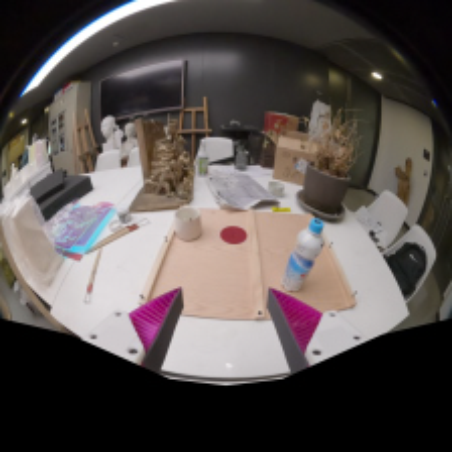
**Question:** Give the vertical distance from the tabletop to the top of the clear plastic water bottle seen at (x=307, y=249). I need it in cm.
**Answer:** It reaches 20.2 centimeters.

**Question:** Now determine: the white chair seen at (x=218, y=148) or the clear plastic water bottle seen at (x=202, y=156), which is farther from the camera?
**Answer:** The white chair is more distant.

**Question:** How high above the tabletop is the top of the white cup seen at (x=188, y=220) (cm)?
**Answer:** It reaches 7.9 centimeters.

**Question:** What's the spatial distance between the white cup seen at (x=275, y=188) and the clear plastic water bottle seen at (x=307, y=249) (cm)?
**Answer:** Straight line: 54.8 centimeters.

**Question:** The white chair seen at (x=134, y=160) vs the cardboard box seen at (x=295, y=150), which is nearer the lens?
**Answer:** Looks like the cardboard box.

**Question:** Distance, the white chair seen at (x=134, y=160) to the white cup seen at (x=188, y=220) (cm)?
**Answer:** It's about 161.8 centimeters.

